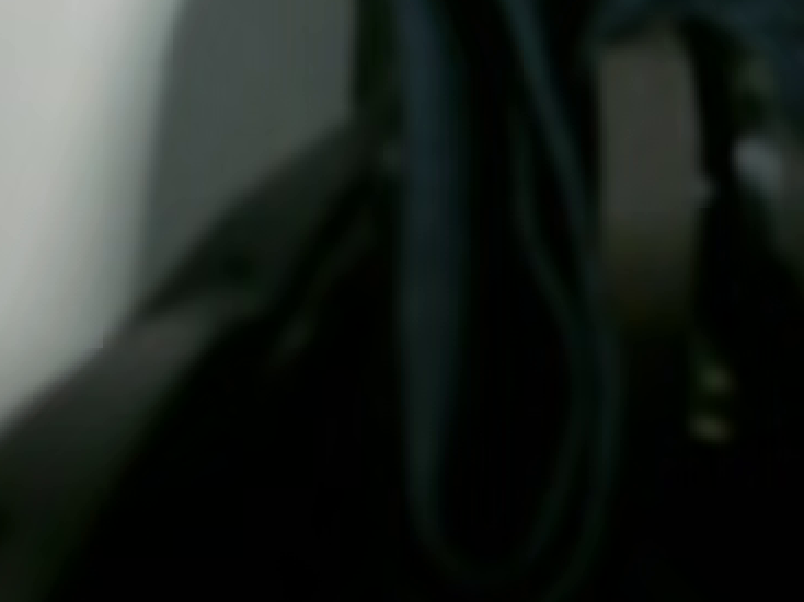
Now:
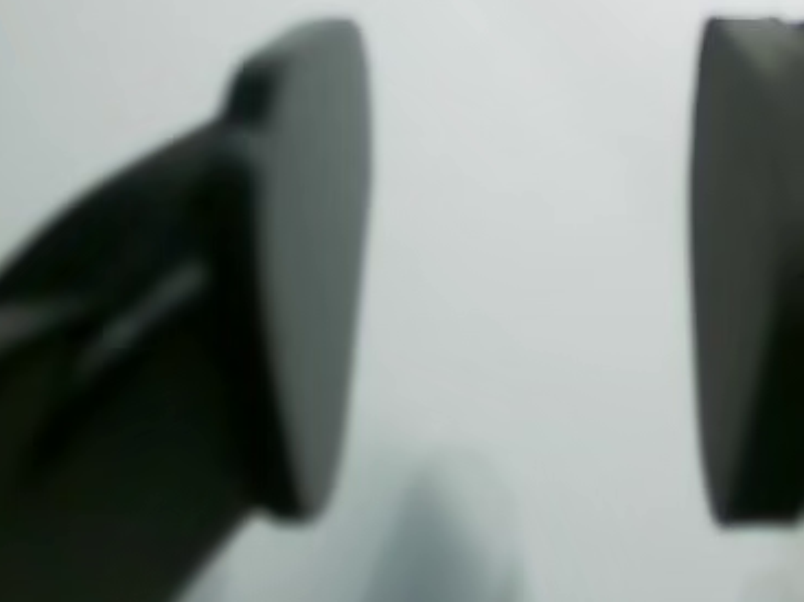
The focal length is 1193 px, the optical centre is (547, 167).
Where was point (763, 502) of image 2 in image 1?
on the gripper
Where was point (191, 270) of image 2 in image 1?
on the gripper
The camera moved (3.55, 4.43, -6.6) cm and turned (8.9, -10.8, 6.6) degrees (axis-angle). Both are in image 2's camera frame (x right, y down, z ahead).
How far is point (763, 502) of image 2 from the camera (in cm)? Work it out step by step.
Match in image 1: it moves with the camera, so can't triangulate
Depth ~ 9.6 cm
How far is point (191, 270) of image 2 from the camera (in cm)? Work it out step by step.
Match in image 1: it moves with the camera, so can't triangulate
Depth ~ 8.4 cm
